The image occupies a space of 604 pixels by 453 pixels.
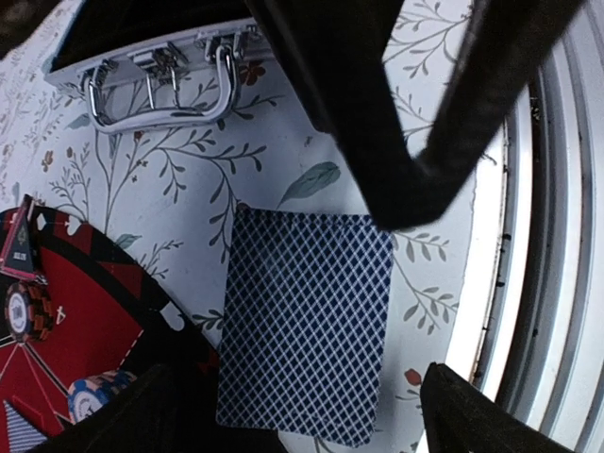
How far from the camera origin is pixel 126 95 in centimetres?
17.8

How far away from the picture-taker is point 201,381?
0.437ft

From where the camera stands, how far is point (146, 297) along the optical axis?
147mm

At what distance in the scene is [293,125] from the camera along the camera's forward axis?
0.488ft

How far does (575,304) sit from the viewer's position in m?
0.107

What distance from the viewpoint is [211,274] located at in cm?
14.4

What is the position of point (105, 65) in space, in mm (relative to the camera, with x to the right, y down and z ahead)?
(-116, -93, 152)

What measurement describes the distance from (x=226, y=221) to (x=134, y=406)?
9.4 cm

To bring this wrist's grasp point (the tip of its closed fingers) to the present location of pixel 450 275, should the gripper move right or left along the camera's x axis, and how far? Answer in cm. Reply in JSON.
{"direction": "right", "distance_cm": 6.2}

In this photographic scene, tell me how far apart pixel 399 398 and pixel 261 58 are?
0.588 feet

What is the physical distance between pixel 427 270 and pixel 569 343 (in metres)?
0.082

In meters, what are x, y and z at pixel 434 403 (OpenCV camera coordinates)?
(0.042, 0.056, 0.083)

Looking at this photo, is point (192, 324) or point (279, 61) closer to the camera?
point (279, 61)

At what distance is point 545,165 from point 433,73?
0.080 meters

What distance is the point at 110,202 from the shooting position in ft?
0.540

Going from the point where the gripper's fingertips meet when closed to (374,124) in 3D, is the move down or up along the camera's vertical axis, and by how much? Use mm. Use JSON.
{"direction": "up", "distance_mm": 68}

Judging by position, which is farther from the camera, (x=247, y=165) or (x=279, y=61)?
(x=247, y=165)

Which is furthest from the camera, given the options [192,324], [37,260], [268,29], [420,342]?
[37,260]

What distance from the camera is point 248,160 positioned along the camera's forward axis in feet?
0.492

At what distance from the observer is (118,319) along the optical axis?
148 mm

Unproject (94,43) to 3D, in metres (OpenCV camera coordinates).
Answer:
(-0.125, -0.109, 0.149)

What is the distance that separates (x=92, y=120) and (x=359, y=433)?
21.5cm

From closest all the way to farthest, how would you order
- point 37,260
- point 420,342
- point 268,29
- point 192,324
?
point 268,29 → point 420,342 → point 192,324 → point 37,260

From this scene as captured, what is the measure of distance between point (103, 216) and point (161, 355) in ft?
0.284

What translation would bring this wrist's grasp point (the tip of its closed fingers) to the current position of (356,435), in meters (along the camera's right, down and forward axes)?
(0.021, 0.030, 0.010)

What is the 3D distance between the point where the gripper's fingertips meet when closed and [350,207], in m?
0.075

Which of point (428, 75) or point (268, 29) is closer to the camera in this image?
point (268, 29)
